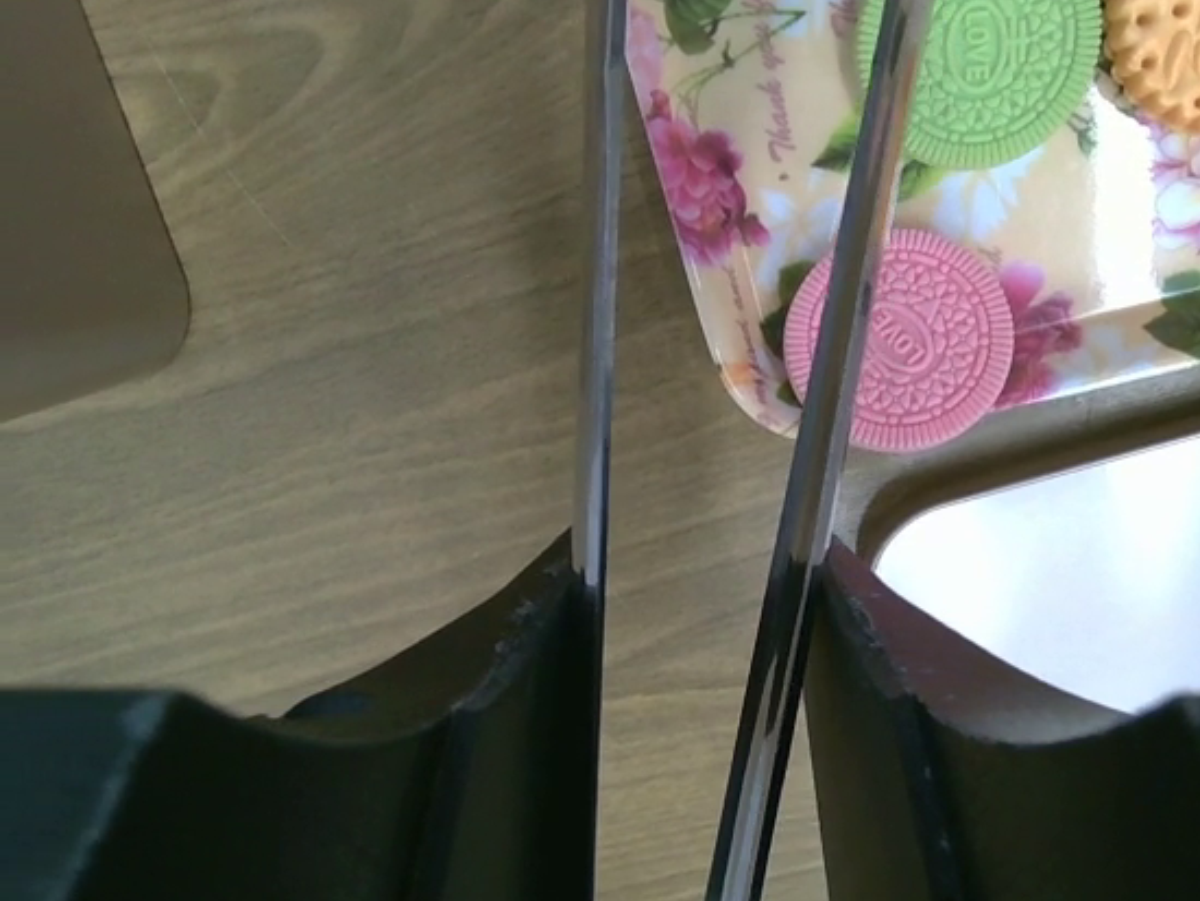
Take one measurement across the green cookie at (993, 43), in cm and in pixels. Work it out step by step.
Physical size ≈ 3.0 cm
Edges: (931, 30), (1093, 64)
Size in pixels = √((1093 - 931)² + (64 - 30)²) = 166 px
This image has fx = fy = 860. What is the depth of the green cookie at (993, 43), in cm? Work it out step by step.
Distance = focal length · physical size / size in pixels = 860 · 3.0 / 166 = 15.5 cm
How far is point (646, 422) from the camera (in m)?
0.20
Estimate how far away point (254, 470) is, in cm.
21.1
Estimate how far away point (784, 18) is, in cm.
16.6
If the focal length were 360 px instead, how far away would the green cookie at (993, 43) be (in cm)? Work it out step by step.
Distance = focal length · physical size / size in pixels = 360 · 3.0 / 166 = 6.5 cm
